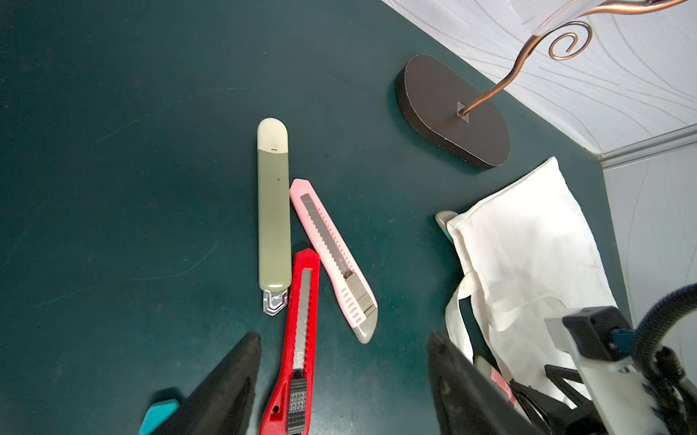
If you rotated this photo by 180 degrees, would the red snap-off knife at 301,327 be the higher of the two, compared with the pink knife at 331,248? Yes
Calling sorted(objects, key=lambda o: o.y) on pixel coordinates with y pointing down, which is last, the pink knife at 331,248 or the red snap-off knife at 301,327? The red snap-off knife
